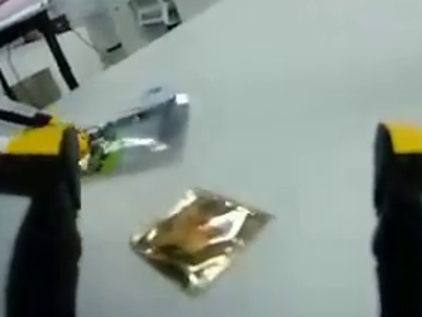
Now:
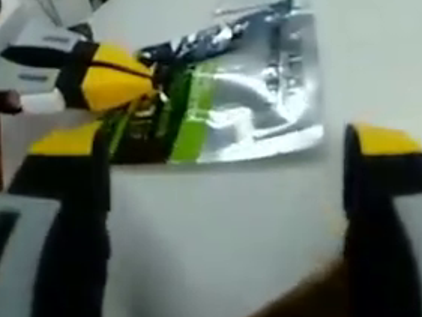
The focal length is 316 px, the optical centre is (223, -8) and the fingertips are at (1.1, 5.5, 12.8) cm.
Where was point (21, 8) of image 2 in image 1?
out of view
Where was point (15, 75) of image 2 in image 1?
out of view
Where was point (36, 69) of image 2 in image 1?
[10, 123]
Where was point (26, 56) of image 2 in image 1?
[0, 115]
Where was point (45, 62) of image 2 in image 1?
[14, 120]
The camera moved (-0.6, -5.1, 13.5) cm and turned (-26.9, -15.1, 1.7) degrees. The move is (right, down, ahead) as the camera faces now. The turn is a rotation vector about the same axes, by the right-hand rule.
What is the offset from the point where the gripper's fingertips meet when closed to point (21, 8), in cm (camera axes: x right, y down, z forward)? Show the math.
In image 1: out of view, so can't triangulate
Depth ~ 21.4 cm
Right of the camera ~ -16.0 cm
Down from the camera ~ 1.2 cm
Offset = (right, down, depth) - fingertips = (-16.0, 1.2, 21.4) - (1.1, 5.5, 12.8) = (-17.1, -4.3, 8.6) cm
Would closing now pinch that exact spot? no
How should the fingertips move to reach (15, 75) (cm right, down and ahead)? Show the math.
In image 1: out of view, so can't triangulate
Depth ~ 18.2 cm
Right of the camera ~ -14.7 cm
Down from the camera ~ 5.9 cm
Offset = (right, down, depth) - fingertips = (-14.7, 5.9, 18.2) - (1.1, 5.5, 12.8) = (-15.8, 0.4, 5.4) cm
Would closing now pinch that exact spot? no
